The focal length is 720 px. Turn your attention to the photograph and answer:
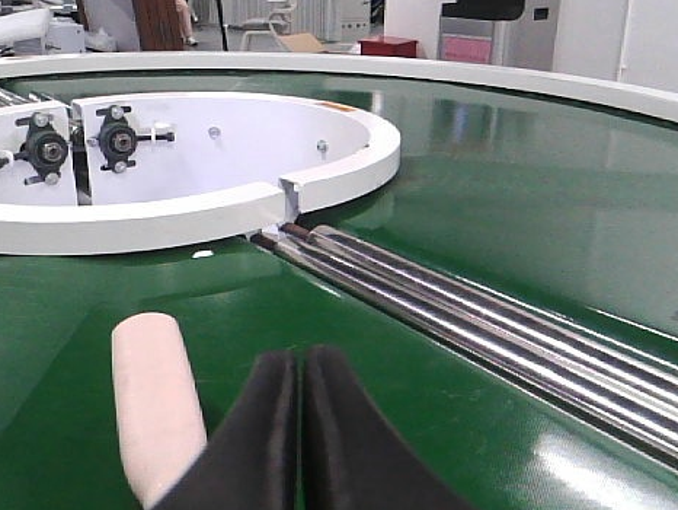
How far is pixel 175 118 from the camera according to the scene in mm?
1137

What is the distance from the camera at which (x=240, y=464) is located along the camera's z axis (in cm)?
8.7

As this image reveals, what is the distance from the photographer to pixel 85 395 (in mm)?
432

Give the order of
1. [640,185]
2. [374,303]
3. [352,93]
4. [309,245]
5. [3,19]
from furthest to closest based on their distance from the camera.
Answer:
[3,19] → [352,93] → [640,185] → [309,245] → [374,303]

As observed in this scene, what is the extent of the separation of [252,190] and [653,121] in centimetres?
74.5

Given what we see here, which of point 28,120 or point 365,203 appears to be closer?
point 365,203

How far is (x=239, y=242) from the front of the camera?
663 mm

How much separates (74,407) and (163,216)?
0.234 m

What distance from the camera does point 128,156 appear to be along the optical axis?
1.117 m

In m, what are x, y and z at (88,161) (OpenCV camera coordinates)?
(-0.390, -0.146, 1.091)

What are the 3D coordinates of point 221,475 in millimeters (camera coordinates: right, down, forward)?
(-14, 26, 84)

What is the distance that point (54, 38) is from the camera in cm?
194.0

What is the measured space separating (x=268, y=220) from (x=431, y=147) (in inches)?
15.90

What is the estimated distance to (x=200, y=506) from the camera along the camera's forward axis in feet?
0.255

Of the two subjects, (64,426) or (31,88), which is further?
(31,88)

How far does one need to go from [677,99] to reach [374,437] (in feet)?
3.992

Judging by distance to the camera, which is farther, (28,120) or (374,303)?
(28,120)

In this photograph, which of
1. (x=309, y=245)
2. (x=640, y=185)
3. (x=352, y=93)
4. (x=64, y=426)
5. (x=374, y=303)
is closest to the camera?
(x=64, y=426)

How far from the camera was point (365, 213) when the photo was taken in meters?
0.757

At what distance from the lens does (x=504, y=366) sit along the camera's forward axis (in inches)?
18.80

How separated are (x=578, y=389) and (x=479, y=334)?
81 millimetres

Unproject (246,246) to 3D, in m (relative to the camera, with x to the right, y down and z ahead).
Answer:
(-0.084, -0.007, 0.652)

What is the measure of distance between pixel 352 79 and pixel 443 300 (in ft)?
3.505
